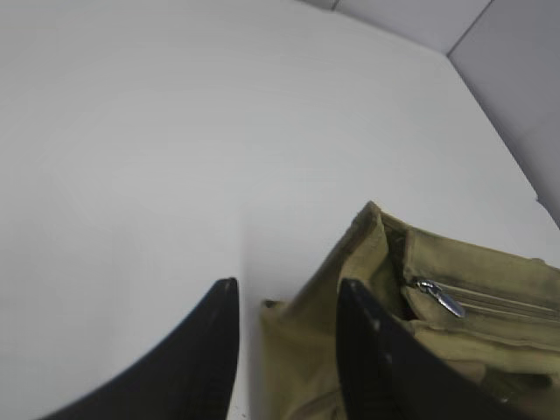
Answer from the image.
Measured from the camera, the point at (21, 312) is 0.259 metres away.
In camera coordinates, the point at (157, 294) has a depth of 0.298 metres.
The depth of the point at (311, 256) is 0.373 metres.
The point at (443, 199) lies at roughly 0.513 metres from the camera.
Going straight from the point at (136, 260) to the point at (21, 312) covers 0.076 metres.
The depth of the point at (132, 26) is 0.508 metres.
